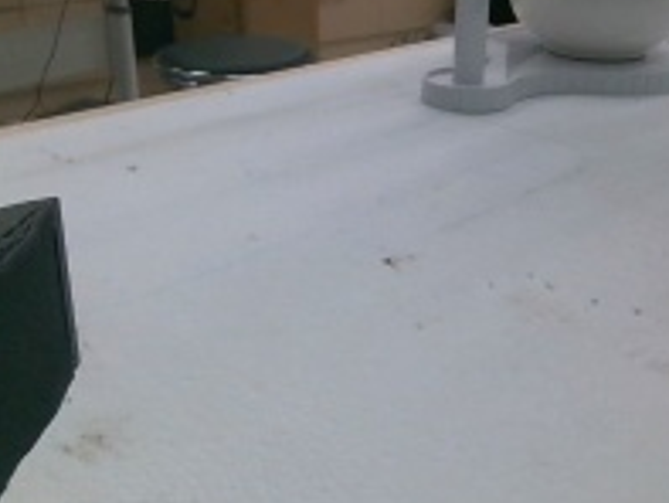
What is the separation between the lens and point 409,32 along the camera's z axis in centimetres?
326.8

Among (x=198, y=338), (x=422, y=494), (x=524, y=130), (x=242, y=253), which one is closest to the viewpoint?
(x=422, y=494)

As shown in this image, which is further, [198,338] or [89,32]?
[89,32]

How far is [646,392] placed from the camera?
21.6cm

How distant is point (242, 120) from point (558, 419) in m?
0.292

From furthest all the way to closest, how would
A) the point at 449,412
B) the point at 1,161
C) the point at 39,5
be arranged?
the point at 39,5 → the point at 1,161 → the point at 449,412

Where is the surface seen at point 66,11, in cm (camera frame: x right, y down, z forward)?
(-74.0, -66.1, 199.7)

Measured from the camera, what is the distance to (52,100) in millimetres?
2063

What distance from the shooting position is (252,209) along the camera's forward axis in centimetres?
32.8

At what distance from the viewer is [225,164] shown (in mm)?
378

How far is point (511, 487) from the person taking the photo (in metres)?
0.184

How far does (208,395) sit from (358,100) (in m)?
0.302

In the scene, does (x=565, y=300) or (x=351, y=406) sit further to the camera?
(x=565, y=300)

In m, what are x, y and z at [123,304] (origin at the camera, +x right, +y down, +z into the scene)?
(-0.073, 0.018, 0.259)

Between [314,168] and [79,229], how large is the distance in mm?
119

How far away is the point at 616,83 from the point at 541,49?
0.083 m

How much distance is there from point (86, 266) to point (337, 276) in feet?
0.313

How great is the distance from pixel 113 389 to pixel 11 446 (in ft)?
0.484

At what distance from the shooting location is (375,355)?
23.3 cm

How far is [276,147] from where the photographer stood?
399 millimetres

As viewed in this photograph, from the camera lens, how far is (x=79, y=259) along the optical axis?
0.288 metres

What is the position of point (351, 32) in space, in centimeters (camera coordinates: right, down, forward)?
(7.2, -92.8, 305.9)

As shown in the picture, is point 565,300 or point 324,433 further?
point 565,300
